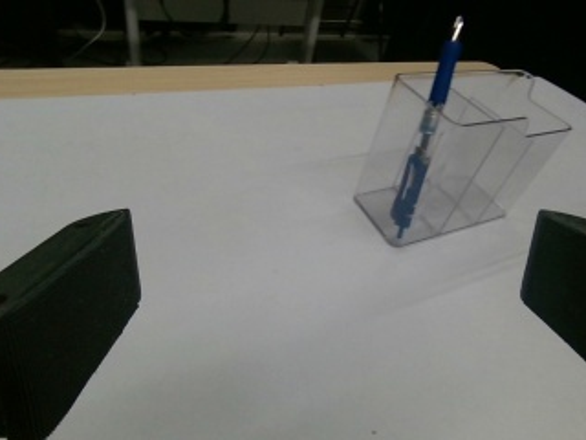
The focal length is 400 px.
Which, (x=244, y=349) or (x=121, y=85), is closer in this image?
(x=244, y=349)

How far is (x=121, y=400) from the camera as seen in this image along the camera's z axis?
0.603 ft

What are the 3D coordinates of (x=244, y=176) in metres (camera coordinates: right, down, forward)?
(-0.038, -0.034, 0.312)

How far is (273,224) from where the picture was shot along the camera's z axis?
280 millimetres

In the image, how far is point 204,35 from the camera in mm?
2019

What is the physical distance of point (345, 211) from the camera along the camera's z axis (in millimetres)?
303

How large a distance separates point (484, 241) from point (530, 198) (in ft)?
0.31

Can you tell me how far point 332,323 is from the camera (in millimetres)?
230

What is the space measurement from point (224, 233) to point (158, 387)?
0.347 feet

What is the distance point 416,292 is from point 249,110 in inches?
9.19

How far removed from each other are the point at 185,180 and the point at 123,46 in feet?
5.76

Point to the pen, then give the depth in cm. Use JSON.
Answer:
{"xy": [423, 138], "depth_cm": 23.5}

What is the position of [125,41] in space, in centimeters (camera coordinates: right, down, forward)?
(-73.9, -78.8, 176.5)

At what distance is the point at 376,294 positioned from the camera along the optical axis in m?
0.25

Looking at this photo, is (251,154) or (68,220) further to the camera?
(251,154)

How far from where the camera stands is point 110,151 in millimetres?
308

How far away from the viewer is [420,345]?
229 millimetres

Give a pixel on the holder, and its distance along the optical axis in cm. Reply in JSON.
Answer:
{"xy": [475, 156], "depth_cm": 24.0}

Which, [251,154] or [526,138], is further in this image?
[251,154]
